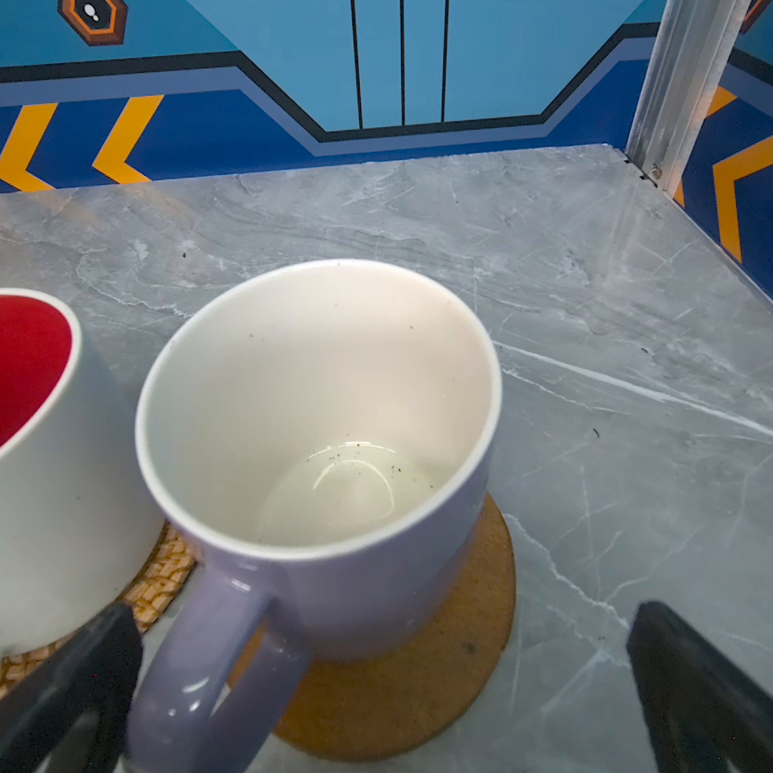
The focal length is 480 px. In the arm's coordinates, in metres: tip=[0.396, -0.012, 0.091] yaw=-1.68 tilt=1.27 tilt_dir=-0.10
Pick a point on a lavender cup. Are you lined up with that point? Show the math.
Lavender cup: at (319, 413)
Going straight down, the gripper lands at: (394, 716)
Offset right in the picture ≈ -0.024 m
Offset up in the picture ≈ 0.072 m
Picture right, in the arm's axes = (cos(yaw), sin(yaw)) = (cos(-1.68), sin(-1.68)) = (-0.109, -0.994)
Picture up, in the arm's axes = (-sin(yaw), cos(yaw)) = (0.994, -0.109)
Move = offset right × picture right + offset up × picture up = -0.024 × (-0.109, -0.994) + 0.072 × (0.994, -0.109) = (0.074, 0.016) m
Target = tip + move = (0.396, -0.012) + (0.074, 0.016) = (0.470, 0.004) m
Length of the move = √(0.074² + 0.016²) = 0.076 m
Lined up (within 0.02 m)? 0.076 ≥ 0.02, so no
